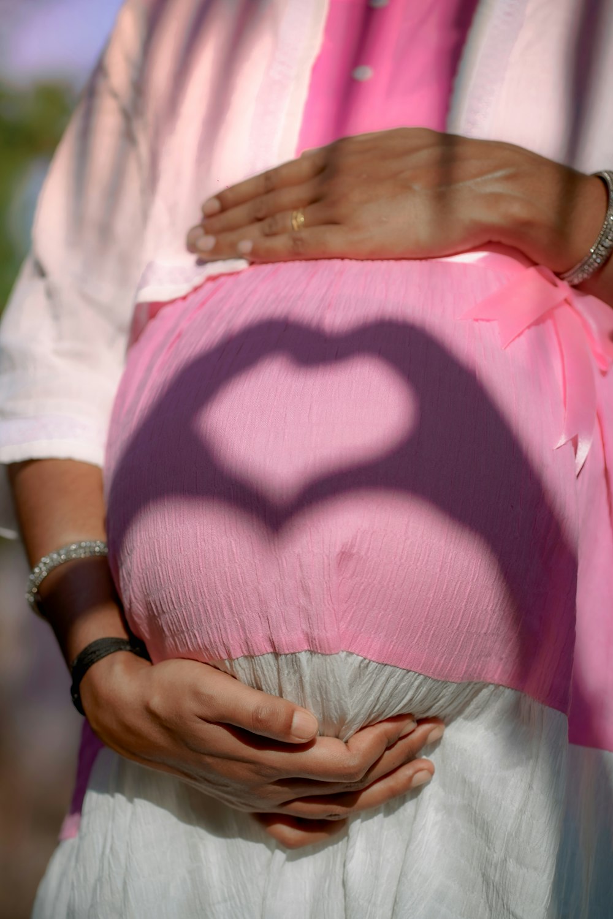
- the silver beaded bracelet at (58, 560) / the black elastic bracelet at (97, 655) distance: 8.5 cm
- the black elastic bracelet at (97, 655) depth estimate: 80.5 cm
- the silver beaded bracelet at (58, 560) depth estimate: 85.1 cm
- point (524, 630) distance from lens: 71.0 cm
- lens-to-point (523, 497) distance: 70.8 cm
